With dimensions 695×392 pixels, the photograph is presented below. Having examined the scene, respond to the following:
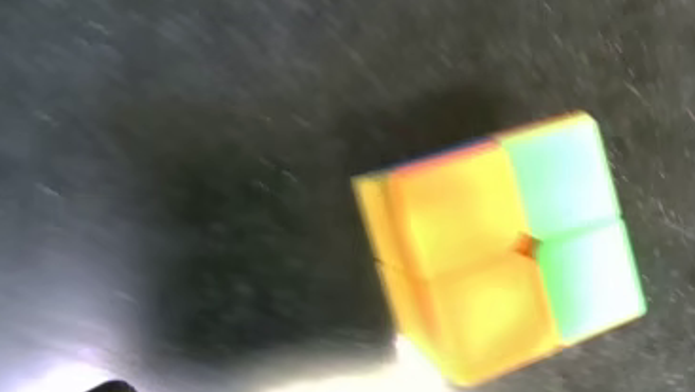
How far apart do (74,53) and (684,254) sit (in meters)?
0.195

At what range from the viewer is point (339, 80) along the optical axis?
179 millimetres

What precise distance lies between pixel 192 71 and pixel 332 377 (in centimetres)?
9.4

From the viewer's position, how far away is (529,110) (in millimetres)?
187

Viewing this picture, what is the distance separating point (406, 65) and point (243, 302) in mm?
82

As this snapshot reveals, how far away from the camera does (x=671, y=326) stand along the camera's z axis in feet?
0.654

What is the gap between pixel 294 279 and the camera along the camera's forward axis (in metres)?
0.180

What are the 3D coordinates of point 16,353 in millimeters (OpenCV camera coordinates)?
(-83, 40, 170)

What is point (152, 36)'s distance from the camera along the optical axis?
0.171 m

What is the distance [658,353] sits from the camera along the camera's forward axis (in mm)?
199

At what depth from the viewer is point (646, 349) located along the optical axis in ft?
0.651

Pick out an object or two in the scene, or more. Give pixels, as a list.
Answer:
- cube (498, 245)

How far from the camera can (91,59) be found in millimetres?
170

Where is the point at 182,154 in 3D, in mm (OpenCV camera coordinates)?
(-43, -11, 174)

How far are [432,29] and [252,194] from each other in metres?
0.070
